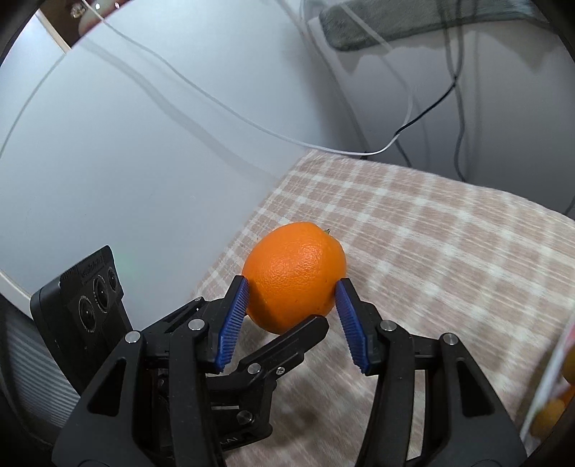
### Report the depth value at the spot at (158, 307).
0.29 m.

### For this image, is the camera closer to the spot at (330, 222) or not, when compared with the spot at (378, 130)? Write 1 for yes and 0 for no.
1

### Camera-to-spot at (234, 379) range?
0.08 m.

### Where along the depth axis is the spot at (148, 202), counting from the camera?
0.24 m.

